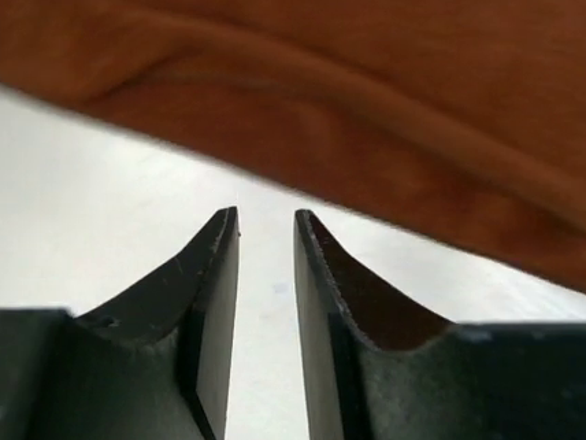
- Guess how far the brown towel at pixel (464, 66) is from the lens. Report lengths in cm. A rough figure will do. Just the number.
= 24
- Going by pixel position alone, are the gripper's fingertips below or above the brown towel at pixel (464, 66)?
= below
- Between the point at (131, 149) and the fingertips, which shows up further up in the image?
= the point at (131, 149)
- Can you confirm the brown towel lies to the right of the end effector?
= yep
